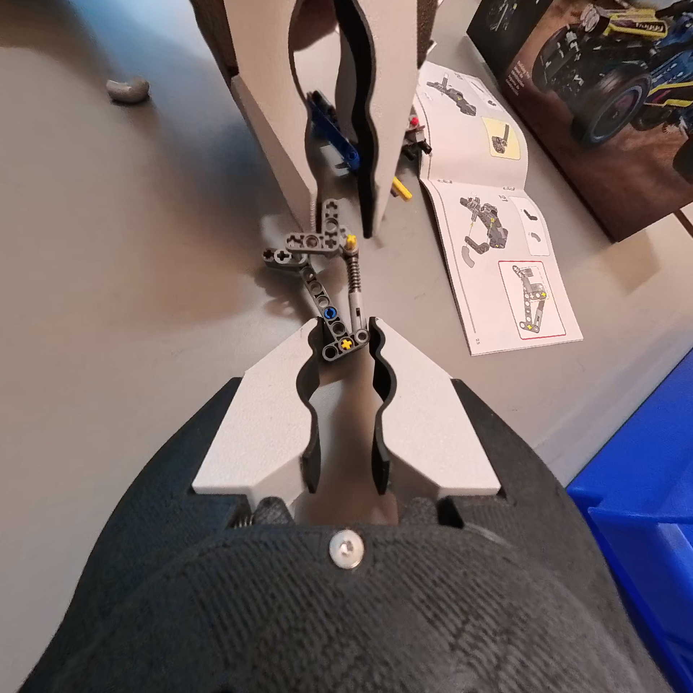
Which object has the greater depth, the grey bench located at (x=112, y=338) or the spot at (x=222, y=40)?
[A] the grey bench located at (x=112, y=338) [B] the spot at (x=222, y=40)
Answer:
A
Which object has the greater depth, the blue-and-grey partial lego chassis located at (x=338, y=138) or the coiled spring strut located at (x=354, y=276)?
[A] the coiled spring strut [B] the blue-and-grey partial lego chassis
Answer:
B
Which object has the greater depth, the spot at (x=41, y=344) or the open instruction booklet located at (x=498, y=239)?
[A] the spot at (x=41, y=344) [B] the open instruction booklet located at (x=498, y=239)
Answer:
B
